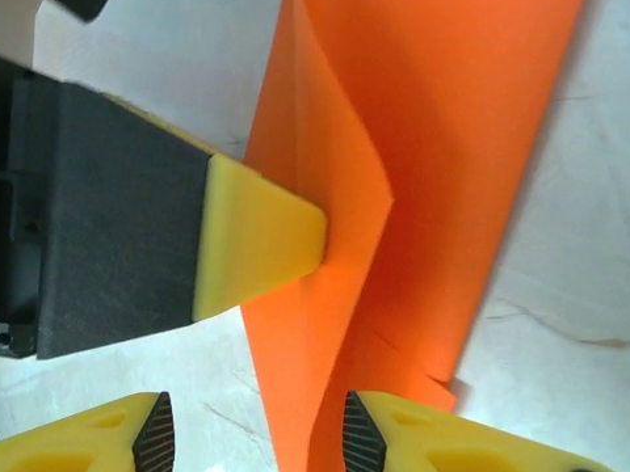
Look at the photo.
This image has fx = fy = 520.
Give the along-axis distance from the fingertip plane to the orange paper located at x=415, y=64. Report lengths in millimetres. 70
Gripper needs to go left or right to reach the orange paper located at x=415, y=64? right
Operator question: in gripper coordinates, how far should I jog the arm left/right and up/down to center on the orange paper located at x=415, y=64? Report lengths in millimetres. 41 to the right, 51 up
